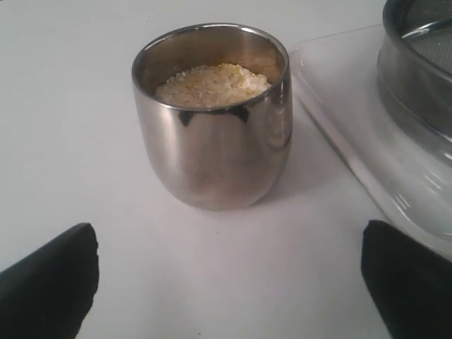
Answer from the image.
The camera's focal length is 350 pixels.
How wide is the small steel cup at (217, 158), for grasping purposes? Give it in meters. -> about 0.070 m
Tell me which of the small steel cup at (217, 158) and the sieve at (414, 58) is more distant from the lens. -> the sieve
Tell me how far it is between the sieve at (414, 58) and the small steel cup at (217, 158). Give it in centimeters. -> about 12.3 cm
